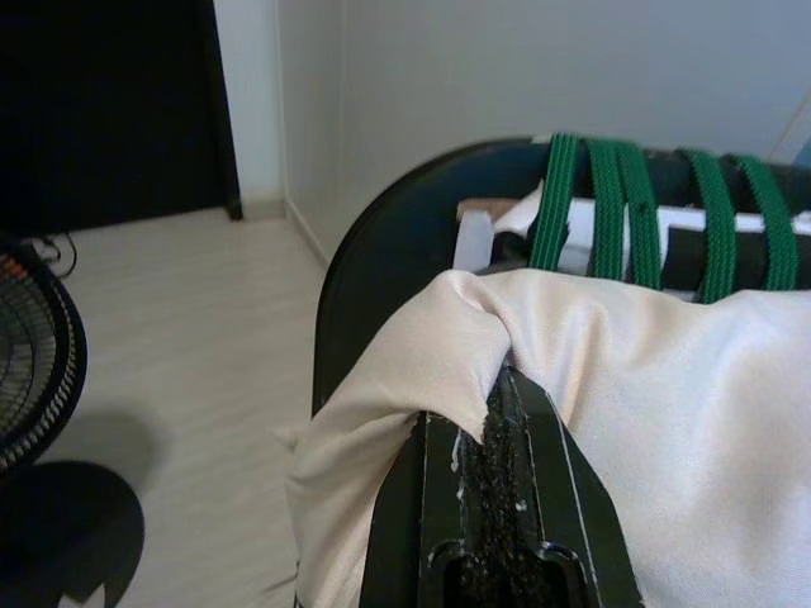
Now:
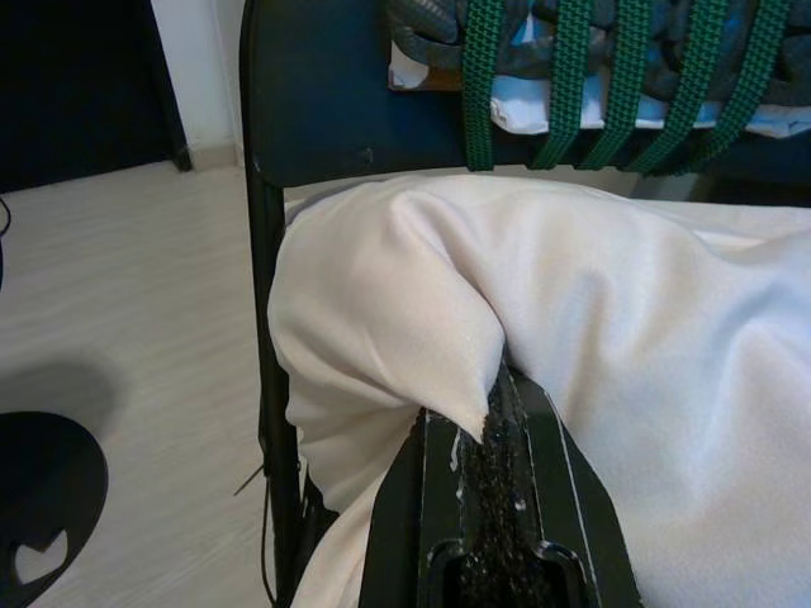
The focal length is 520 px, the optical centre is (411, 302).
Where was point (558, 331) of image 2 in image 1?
moved
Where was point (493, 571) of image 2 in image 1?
on the gripper
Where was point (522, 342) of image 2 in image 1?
moved
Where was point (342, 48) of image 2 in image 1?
hidden
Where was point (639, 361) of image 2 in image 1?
moved
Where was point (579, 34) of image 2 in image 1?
hidden
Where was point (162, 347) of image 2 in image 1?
[203, 405]
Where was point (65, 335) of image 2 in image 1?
[115, 384]
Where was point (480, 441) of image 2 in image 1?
on the gripper
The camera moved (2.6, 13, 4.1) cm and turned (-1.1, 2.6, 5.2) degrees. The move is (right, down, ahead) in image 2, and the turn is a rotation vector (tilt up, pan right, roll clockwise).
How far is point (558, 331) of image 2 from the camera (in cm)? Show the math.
Same point in image 1: it moved, so can't triangulate
Depth ≈ 10.0 cm
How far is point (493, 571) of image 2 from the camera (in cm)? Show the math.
Same point in image 1: it moves with the camera, so can't triangulate
Depth ≈ 6.5 cm
